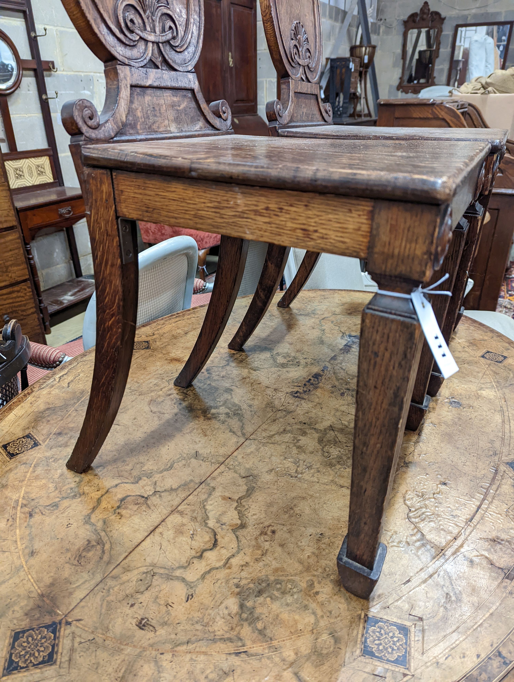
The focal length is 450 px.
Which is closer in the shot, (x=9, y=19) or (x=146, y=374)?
(x=146, y=374)

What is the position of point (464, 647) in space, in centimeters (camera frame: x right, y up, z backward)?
(26, -39, -58)

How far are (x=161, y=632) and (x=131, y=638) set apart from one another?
4 cm

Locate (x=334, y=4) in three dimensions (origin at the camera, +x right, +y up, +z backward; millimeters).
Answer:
(987, 4305, -5785)

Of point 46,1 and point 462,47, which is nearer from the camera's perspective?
point 46,1

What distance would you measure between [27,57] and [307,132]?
2705 millimetres

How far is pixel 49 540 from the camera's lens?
0.74 m

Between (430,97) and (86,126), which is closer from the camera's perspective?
(86,126)

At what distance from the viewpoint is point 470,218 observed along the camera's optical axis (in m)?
0.96

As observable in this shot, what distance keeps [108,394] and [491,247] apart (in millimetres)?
2379

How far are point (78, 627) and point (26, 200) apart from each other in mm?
2788

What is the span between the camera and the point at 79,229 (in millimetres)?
3527

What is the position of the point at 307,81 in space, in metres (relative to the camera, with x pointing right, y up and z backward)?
(0.16, 0.81, -1.41)

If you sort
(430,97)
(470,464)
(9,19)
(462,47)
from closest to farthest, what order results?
(470,464), (9,19), (430,97), (462,47)

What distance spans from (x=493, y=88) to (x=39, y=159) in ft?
13.9

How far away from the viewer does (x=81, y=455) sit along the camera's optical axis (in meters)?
0.86

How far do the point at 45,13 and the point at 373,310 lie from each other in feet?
11.5

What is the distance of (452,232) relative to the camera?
0.86 meters

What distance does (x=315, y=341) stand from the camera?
139cm

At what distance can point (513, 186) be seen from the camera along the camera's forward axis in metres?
3.02

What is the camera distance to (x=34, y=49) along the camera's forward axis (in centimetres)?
288

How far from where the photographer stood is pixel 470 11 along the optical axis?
7.36 metres

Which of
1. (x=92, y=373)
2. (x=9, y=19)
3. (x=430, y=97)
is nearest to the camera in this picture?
(x=92, y=373)
